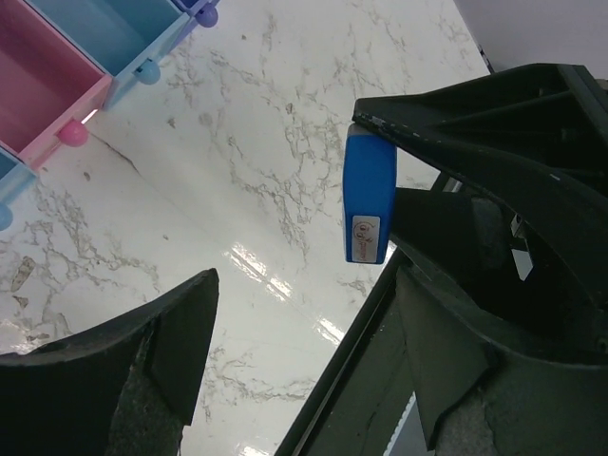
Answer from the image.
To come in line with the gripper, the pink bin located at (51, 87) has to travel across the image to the right.
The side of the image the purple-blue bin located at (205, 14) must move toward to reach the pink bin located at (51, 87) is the left.
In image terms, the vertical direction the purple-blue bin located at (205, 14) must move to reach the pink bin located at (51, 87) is down.
